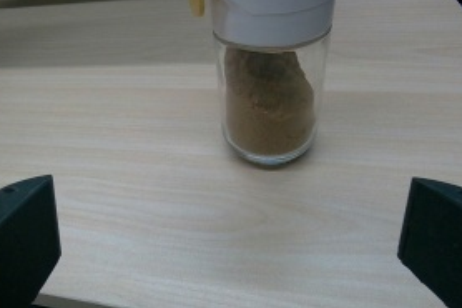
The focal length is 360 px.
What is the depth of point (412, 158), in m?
0.20
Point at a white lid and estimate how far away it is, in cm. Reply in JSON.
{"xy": [271, 0], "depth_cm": 14.6}
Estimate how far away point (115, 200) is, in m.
0.21
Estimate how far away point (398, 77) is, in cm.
26.2
